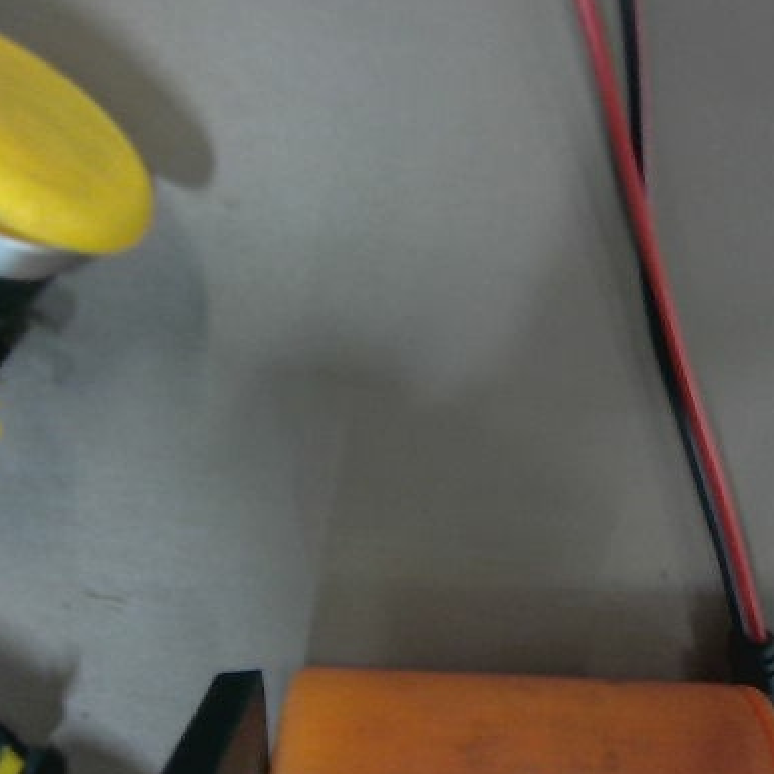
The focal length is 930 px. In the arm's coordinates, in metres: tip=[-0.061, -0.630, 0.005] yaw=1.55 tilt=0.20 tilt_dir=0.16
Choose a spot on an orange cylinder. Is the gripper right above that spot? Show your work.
Orange cylinder: pixel (529, 752)
Where the gripper would land: (543, 687)
Gap right in the picture ≈ -0.005 m
Gap up in the picture ≈ 0.003 m
Picture right, in the arm's axes = (cos(yaw), sin(yaw)) = (cos(1.55), sin(1.55)) = (0.021, 1.000)
Picture up, in the arm's axes = (-sin(yaw), cos(yaw)) = (-1.000, 0.021)
Move = gap right × picture right + gap up × picture up = -0.005 × (0.021, 1.000) + 0.003 × (-1.000, 0.021) = (-0.003, -0.005) m
Target = tip + move = (-0.061, -0.630) + (-0.003, -0.005) = (-0.064, -0.635) m
Distance to move = √((-0.003)² + (-0.005)²) = 0.006 m
Lined up (within 0.02 m)? 0.006 < 0.02, so yes
